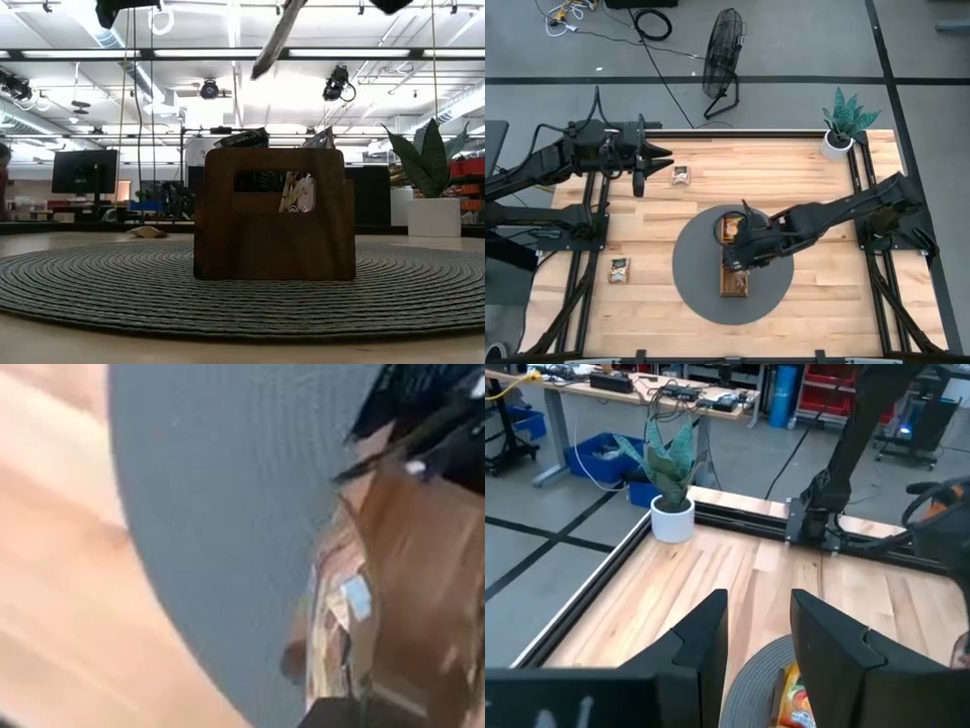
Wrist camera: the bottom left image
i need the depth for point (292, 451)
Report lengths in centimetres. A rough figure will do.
about 31 cm
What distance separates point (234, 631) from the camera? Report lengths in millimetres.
about 338 mm
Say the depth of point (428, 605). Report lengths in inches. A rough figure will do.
about 9 in
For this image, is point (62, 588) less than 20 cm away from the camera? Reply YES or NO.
NO
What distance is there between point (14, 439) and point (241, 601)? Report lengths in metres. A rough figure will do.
about 0.15 m
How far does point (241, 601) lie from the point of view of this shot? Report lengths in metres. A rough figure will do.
about 0.33 m
